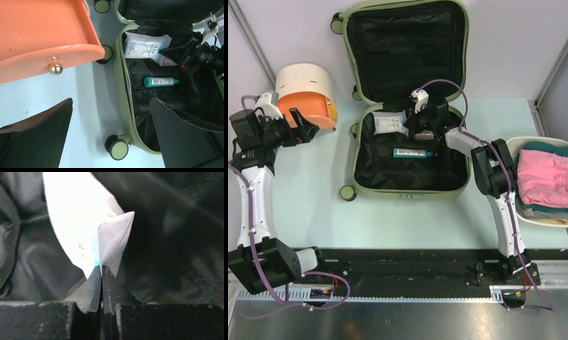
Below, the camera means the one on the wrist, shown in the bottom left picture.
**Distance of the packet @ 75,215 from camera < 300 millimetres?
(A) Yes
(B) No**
(A) Yes

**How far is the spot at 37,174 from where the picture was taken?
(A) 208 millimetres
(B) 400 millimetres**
(A) 208 millimetres

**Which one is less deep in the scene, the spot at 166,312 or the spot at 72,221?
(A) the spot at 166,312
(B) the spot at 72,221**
(A) the spot at 166,312

